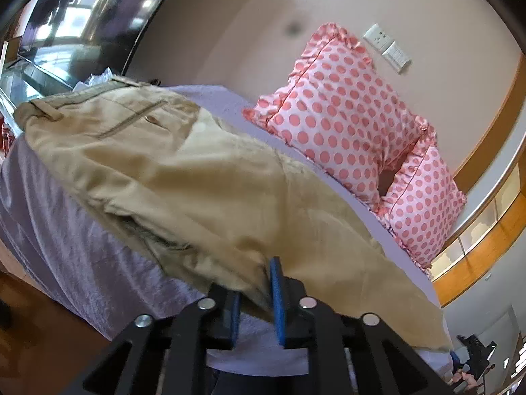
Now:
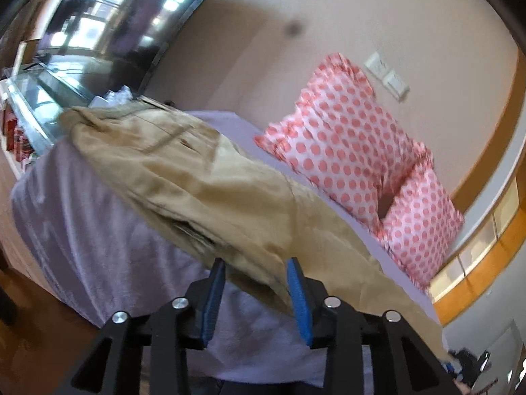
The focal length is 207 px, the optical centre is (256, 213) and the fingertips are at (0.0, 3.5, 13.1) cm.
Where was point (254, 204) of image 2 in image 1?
[232, 186]
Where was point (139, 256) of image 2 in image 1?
[98, 259]
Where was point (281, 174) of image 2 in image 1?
[271, 149]
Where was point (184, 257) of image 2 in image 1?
[143, 260]
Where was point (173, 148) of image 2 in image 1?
[137, 128]
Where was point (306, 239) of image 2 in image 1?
[298, 225]
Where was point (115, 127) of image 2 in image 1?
[70, 113]
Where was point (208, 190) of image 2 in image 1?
[168, 174]
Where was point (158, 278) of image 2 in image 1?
[123, 282]
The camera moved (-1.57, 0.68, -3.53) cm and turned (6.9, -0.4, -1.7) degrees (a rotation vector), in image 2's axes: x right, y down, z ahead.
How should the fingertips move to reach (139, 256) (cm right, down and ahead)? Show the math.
Same point in image 1: (98, 259)
Lens distortion: too large to triangulate
Depth ~ 13.9 cm
Right of the camera ~ -9.0 cm
Down from the camera ~ 3.4 cm
Offset = (right, down, depth) - fingertips = (-9.0, 3.4, 13.9) - (0.0, 3.5, 13.1) = (-9.0, -0.1, 0.8) cm
Between the fingers? no
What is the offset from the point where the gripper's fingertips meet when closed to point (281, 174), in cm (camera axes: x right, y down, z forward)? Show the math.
Same point in image 1: (271, 149)
Lens distortion: small
With the camera's turn undone = (271, 149) rotated by (-6.9, 0.4, 1.7) degrees = (273, 176)
Shift in x = 273 - 281 = -8 px, too small to triangulate
Depth ~ 30.2 cm
Right of the camera = (x - centre x) * depth / focal length = (281 - 256) * 30.2 / 207 = 3.6 cm
Down from the camera = (y - centre y) * depth / focal length = (174 - 213) * 30.2 / 207 = -5.7 cm
Offset = (right, down, depth) - fingertips = (3.6, -5.7, 30.2) - (0.0, 3.5, 13.1) = (3.6, -9.2, 17.1) cm
Between the fingers? no
